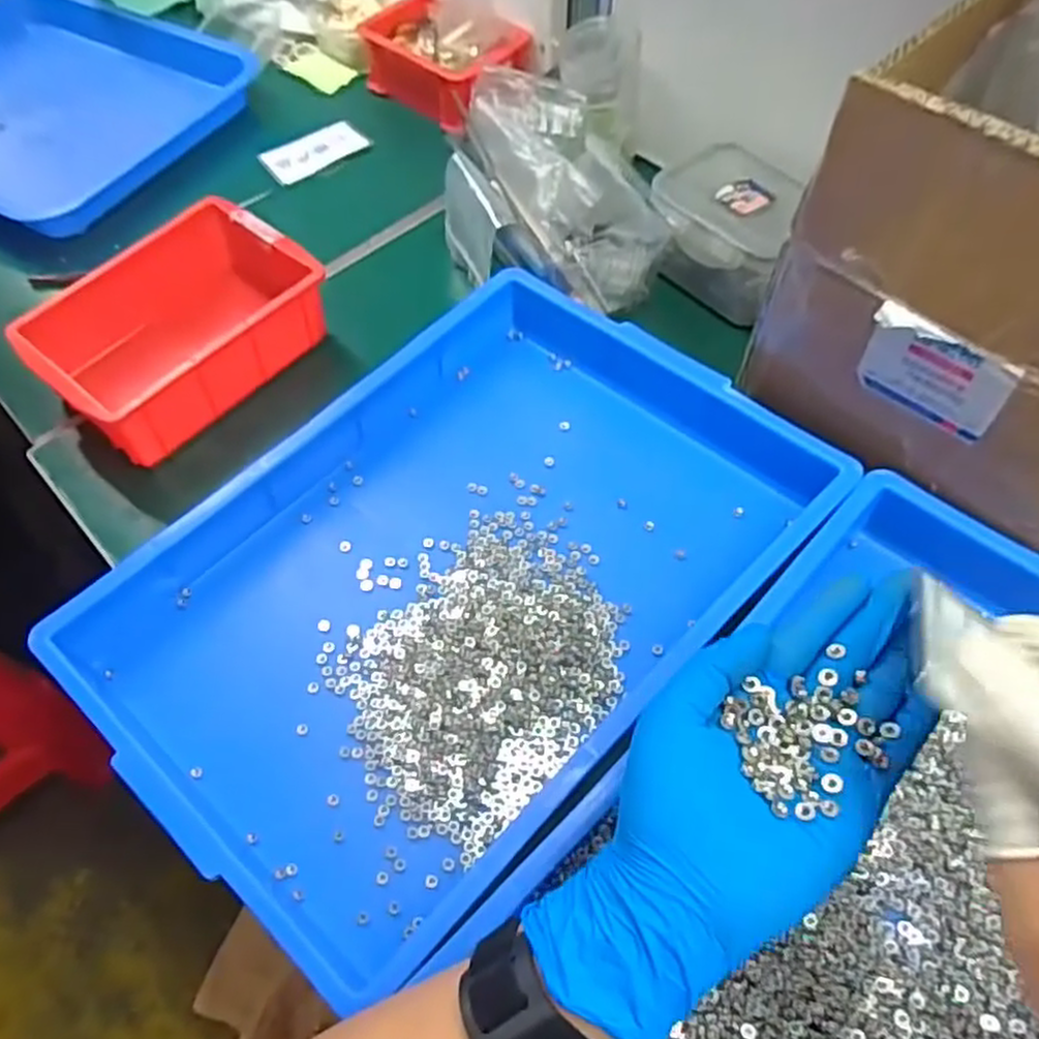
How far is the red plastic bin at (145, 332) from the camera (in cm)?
57.3
